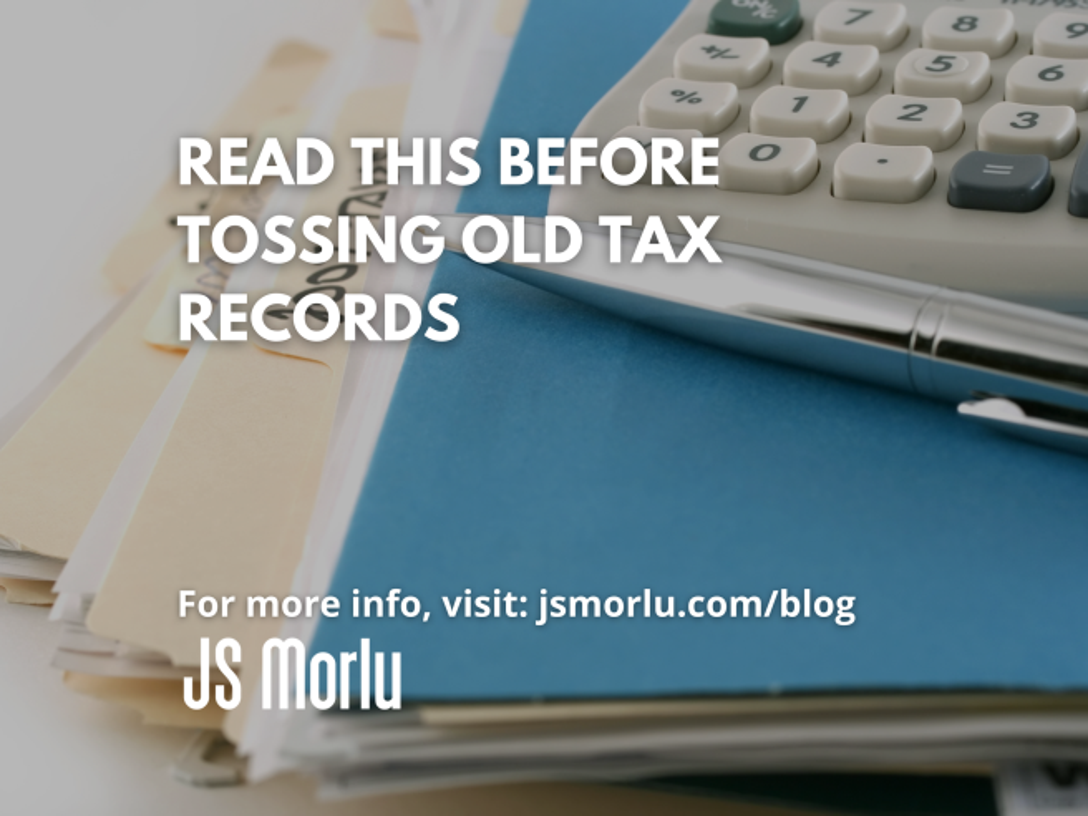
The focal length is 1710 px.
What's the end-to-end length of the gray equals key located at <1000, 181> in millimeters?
13mm.
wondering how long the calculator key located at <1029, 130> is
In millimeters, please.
12mm.
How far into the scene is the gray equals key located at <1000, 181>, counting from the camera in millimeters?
210mm.
